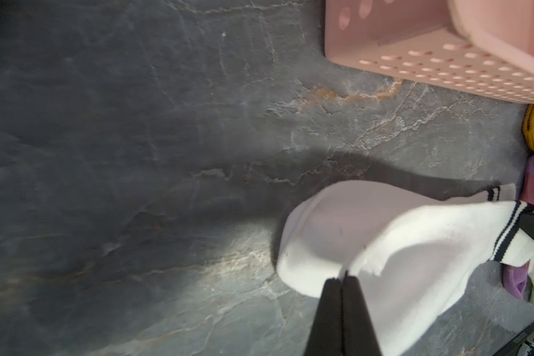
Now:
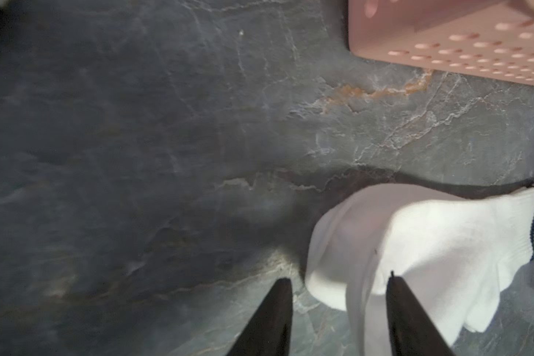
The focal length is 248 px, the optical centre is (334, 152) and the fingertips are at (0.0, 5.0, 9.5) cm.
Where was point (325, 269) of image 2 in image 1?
[296, 258]
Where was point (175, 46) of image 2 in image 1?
[159, 43]
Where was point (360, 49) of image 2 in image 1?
[334, 56]
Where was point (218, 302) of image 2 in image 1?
[191, 285]
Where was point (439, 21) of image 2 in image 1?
[396, 39]
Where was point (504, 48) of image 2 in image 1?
[457, 65]
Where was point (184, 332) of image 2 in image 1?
[156, 312]
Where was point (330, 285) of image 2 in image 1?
[301, 273]
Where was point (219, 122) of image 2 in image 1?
[199, 115]
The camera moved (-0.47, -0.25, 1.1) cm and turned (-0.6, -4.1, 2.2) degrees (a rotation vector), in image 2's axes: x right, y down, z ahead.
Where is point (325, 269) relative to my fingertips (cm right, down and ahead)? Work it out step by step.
Match in image 1: (296, 258)
Lens distortion: small, but non-square pixels can throw off triangulation
Depth by eye ≈ 11.9 cm
Right of the camera ≈ -0.4 cm
Down from the camera ≈ 5.3 cm
Offset = (right, down, depth) - fingertips = (-0.4, 5.3, 11.9) - (0.0, 5.0, 9.5) = (-0.4, 0.3, 2.4) cm
Between the fingers? no
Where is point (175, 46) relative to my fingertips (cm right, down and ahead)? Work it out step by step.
Match in image 1: (159, 43)
Lens distortion: small
With the camera's turn undone = (159, 43) rotated by (0.6, 4.1, -2.2) degrees = (180, 51)
Shift in x = 180 - 175 = 5 px, too small to triangulate
Depth by eye ≈ 8.9 cm
Right of the camera ≈ -5.7 cm
Down from the camera ≈ -3.6 cm
Offset = (right, down, depth) - fingertips = (-5.7, -3.6, 8.9) - (0.0, 5.0, 9.5) = (-5.7, -8.6, -0.6) cm
Between the fingers? no
